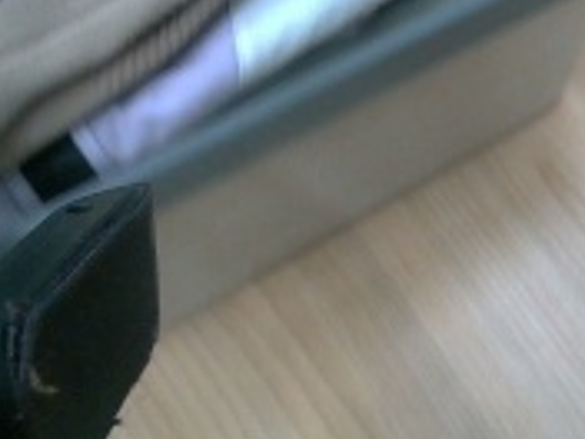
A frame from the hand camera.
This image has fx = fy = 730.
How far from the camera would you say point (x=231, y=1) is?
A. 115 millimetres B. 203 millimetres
B
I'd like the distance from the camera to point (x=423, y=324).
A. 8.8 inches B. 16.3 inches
A
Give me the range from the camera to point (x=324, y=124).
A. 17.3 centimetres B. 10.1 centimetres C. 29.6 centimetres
A
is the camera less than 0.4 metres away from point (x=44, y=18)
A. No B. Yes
B
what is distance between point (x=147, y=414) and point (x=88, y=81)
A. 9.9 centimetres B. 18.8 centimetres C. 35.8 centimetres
A
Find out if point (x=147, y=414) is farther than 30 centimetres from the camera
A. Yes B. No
B
